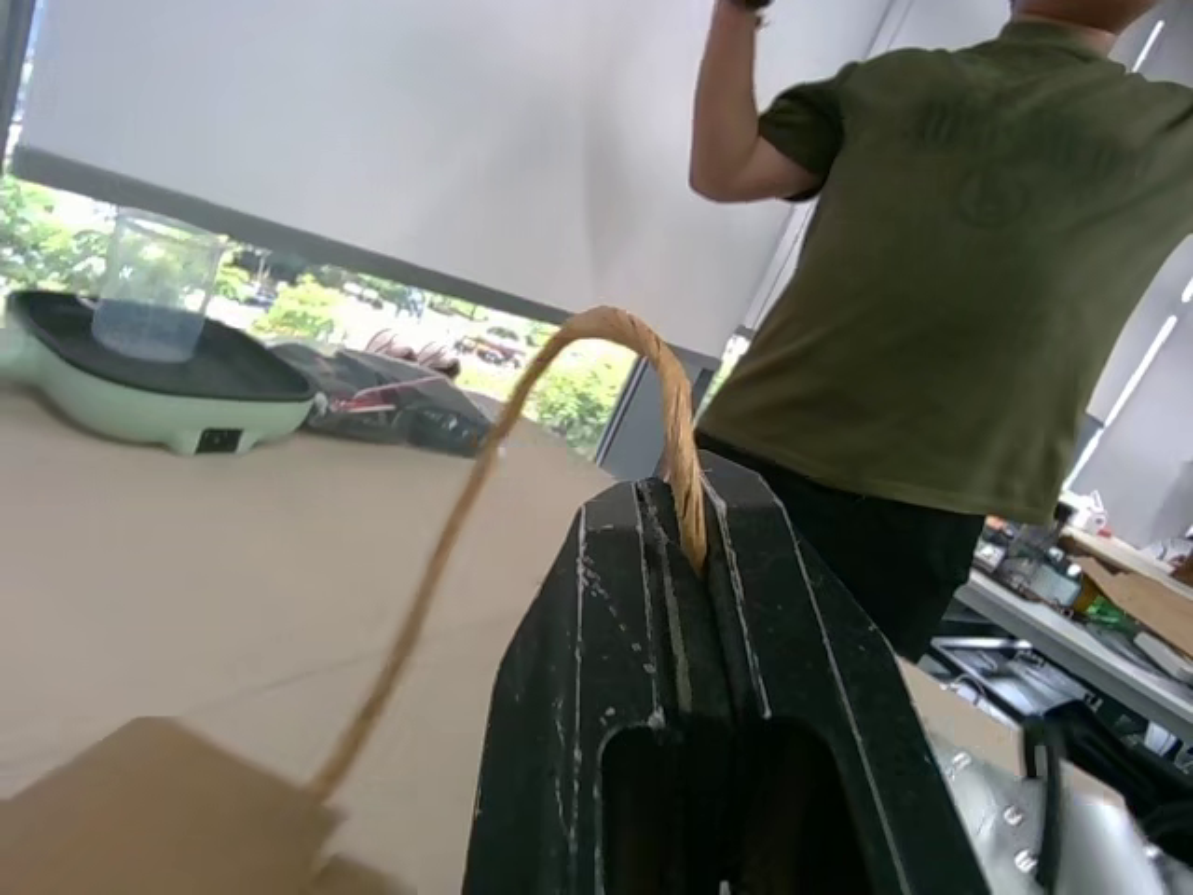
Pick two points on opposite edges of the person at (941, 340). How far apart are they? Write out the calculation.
True size ≈ 70.9 cm
Edges: (941, 49), (941, 618)
Size in the image = 618 − 49 = 569 px
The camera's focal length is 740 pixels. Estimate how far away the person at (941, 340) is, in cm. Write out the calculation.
Distance = focal length × true size ÷ size in the image = 740 × 70.9 ÷ 569 = 92.2 cm
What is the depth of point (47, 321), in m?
0.498
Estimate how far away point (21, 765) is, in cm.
22.9
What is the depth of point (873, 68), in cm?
92.5
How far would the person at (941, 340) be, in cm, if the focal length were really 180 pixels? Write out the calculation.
Distance = focal length × true size ÷ size in the image = 180 × 70.9 ÷ 569 = 22.4 cm
